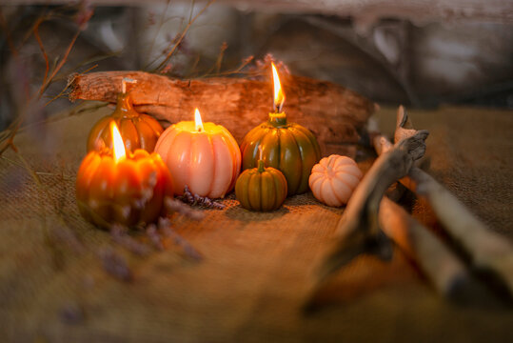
| est. length of the weathered wood log located at (x=238, y=103) (cm) | 27.1 |
| width across the pink pumpkin candle located at (x=200, y=157) (cm) | 6.3 |
| width across the weathered wood log located at (x=238, y=103) (cm) | 5.2 |
| breadth of the green pumpkin candle located at (x=283, y=146) (cm) | 6.2 |
| grip width for the orange pumpkin candle located at (x=122, y=186) (cm) | 6.8 |
